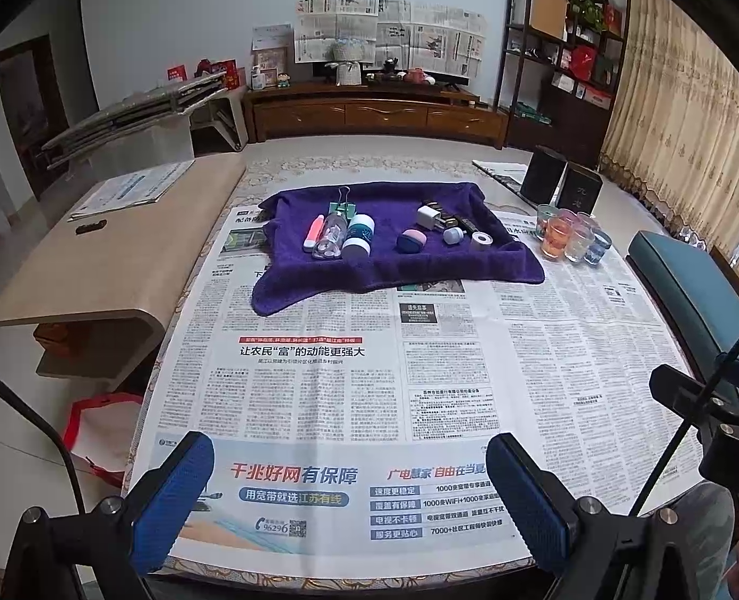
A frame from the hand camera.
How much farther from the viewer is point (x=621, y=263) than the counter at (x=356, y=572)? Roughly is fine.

About 0.32 meters.

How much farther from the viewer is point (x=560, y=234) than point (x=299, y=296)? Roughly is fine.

About 0.07 meters.

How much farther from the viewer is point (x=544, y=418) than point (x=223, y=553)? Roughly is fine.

About 0.10 meters.

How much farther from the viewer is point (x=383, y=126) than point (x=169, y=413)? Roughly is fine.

About 1.79 meters.

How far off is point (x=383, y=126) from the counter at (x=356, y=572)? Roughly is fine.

About 2.35 meters.

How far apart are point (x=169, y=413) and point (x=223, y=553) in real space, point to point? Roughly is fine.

About 0.15 meters.

